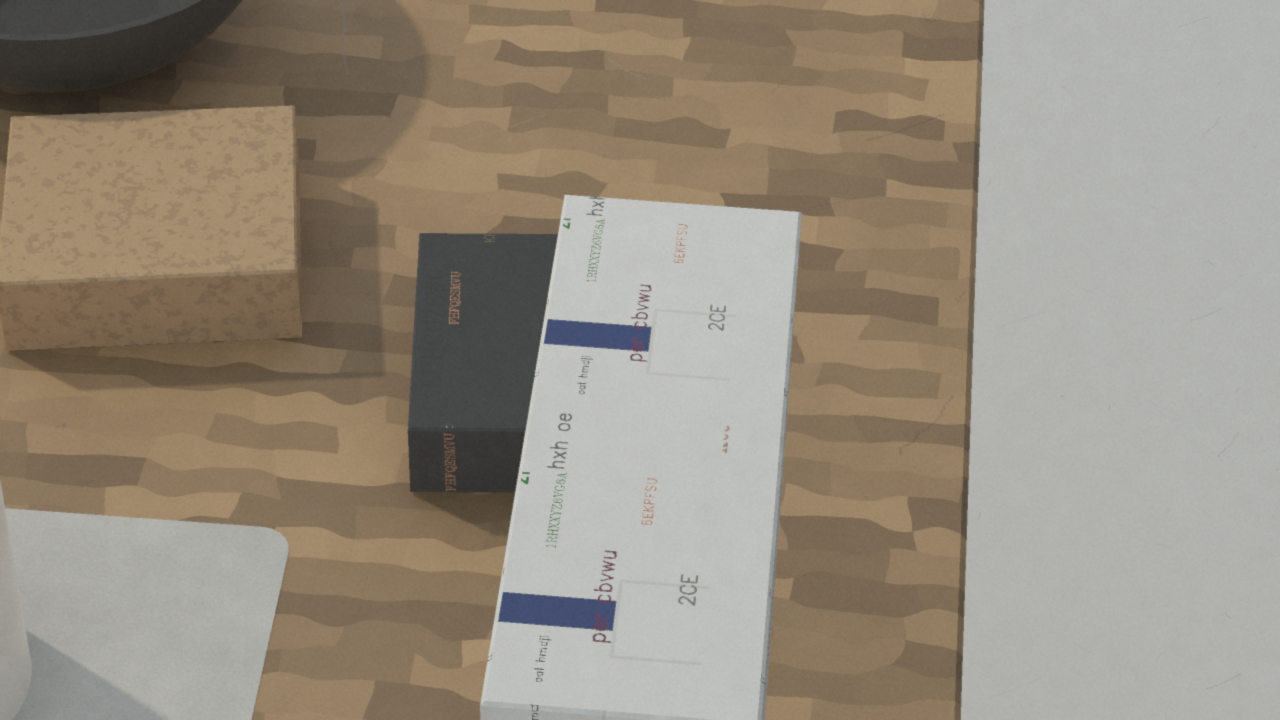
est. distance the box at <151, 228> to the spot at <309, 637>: 15.9 cm
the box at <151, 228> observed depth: 99.1 cm
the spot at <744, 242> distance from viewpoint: 74.2 cm
